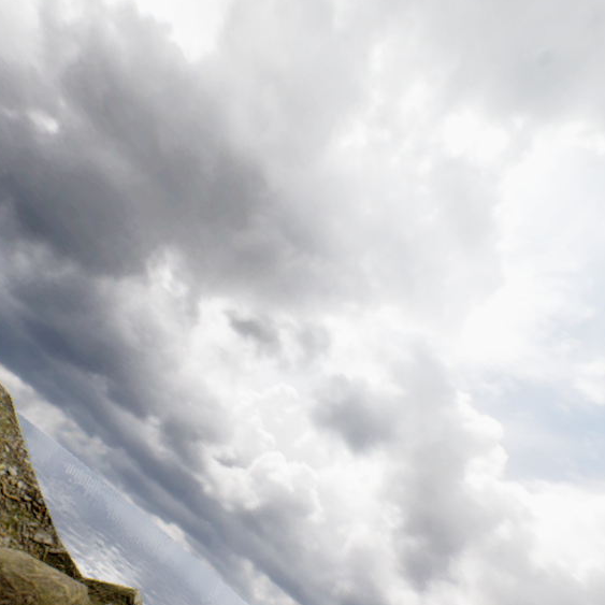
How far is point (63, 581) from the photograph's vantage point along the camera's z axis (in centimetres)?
1483

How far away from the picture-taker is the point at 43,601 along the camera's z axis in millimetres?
13241

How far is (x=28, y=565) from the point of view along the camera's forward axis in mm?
14844

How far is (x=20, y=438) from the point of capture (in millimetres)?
39891

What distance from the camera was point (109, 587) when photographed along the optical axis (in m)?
30.5

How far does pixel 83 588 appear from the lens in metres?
15.5

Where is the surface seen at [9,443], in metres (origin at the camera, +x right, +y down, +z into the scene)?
(-33.08, 16.13, 37.54)

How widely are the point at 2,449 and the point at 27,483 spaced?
4537mm

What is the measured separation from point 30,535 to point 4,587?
2662cm

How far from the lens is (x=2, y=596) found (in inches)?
478

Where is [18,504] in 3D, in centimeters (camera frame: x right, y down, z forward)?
(-2841, 2046, 3316)

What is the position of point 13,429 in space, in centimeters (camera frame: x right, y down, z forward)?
(-3457, 1543, 3988)

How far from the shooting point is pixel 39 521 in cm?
3336

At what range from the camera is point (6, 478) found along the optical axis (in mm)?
34032
